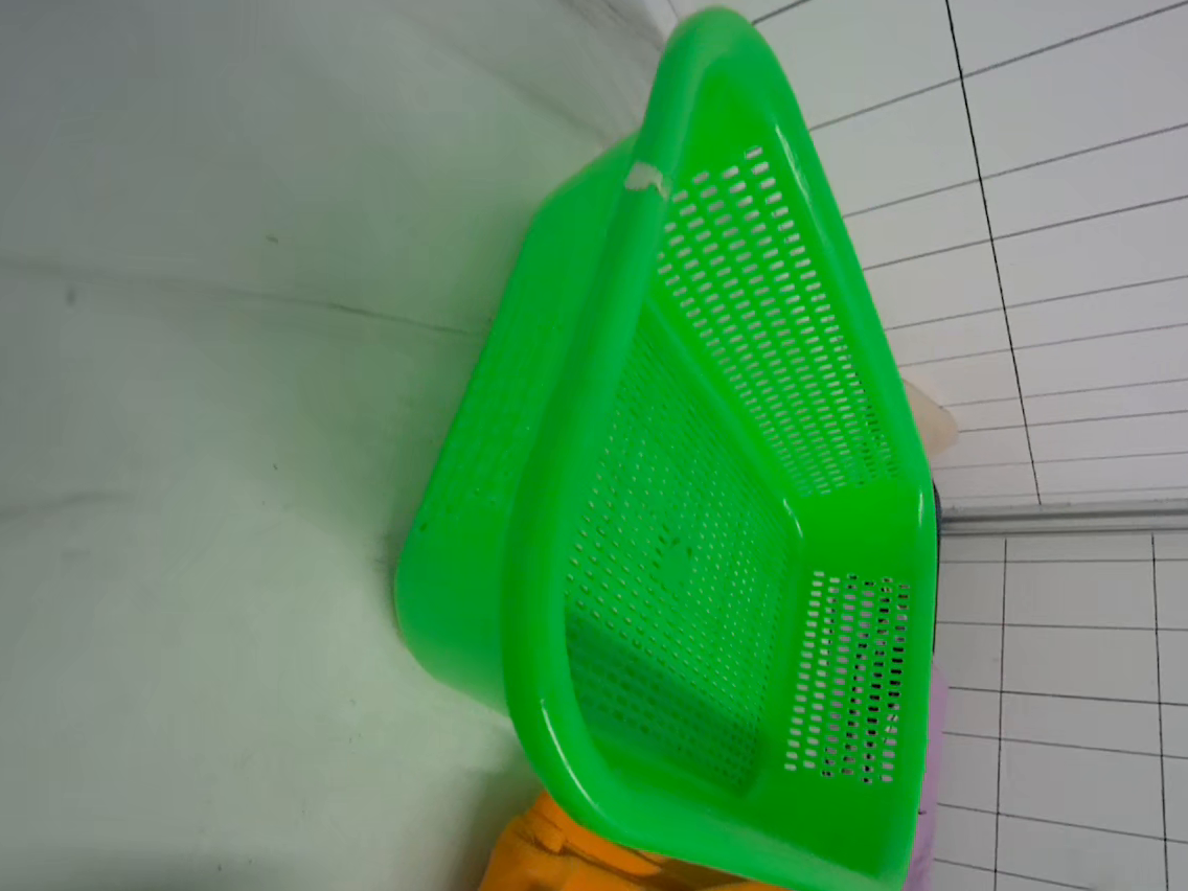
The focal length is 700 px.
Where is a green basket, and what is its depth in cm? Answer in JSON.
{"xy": [666, 571], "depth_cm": 38.5}
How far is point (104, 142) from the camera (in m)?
0.167
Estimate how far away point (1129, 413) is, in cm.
68.5
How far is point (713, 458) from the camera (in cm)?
41.8
